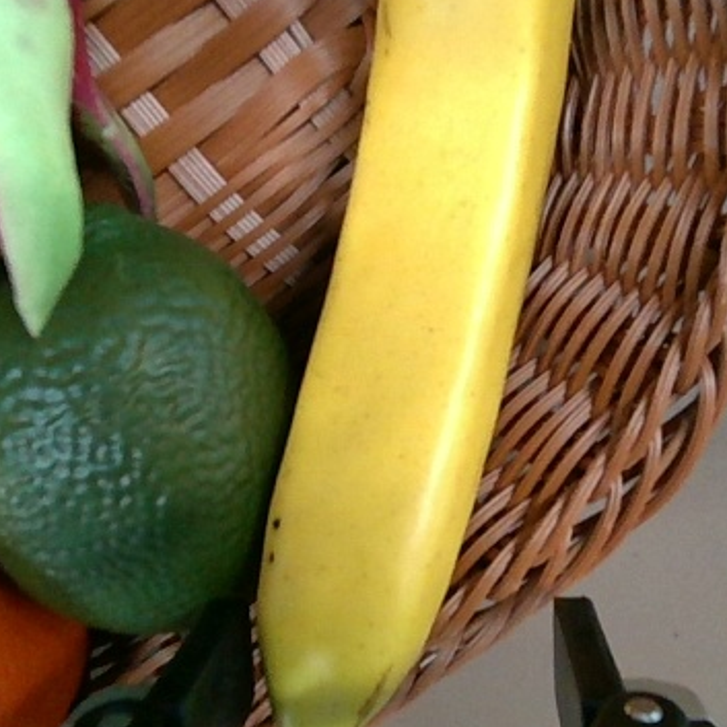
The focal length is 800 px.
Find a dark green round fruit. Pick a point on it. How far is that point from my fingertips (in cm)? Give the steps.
Where the fingertips would meet: at (401, 631), depth ≈ 16.4 cm
Dark green round fruit: at (120, 421), depth ≈ 12.7 cm
Forward = object depth − fingertip depth = 12.7 − 16.4 = -3.7 cm
Right of the fingertips ≈ -4.3 cm
Down from the fingertips ≈ -4.7 cm
Total distance = √(forward² + right² + down²) = √((-3.7)² + (-4.3)² + (-4.7)²) = 7.4 cm
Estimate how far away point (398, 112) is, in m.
0.143
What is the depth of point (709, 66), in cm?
14.3
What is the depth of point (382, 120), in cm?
14.5
